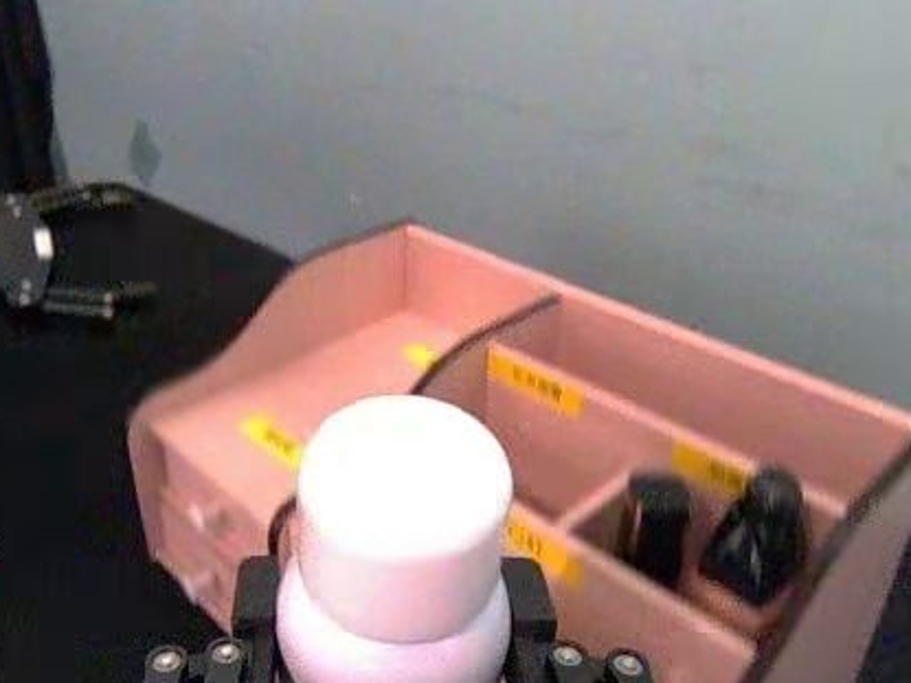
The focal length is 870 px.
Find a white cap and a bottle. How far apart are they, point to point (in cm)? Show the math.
White cap: at (402, 479), depth ≈ 12.5 cm
Bottle: at (391, 596), depth ≈ 12.2 cm
Difference across the image ≈ 1.6 cm
Depth difference = 12.5 - 12.2 = 0.3 cm
Total distance = √(difference across the image² + depth difference²) = √(1.6² + 0.3²) = 1.6 cm
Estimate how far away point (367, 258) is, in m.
0.477
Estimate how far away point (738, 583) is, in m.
0.277
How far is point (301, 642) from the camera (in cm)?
13.4
